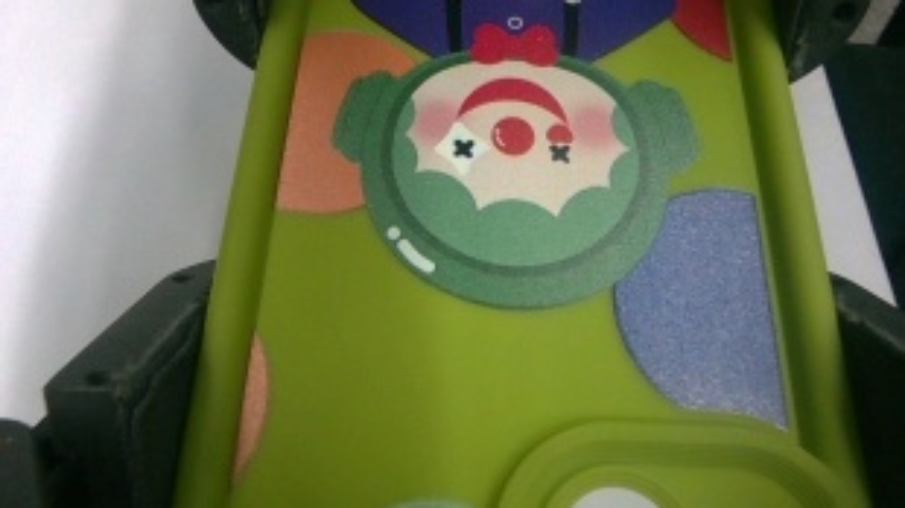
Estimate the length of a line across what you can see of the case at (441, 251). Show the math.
Actual size ≈ 6.9 cm
Edge pixels: (220, 251), (821, 251)
Apparent size = 821 - 220 = 601 px
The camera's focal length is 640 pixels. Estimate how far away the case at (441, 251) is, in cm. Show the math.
Depth = focal length × actual size / apparent size = 640 × 6.9 / 601 = 7.3 cm
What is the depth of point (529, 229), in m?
0.075
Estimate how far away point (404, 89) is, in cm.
8.4
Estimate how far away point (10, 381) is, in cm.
16.0
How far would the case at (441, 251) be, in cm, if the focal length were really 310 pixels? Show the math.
Depth = focal length × actual size / apparent size = 310 × 6.9 / 601 = 3.6 cm
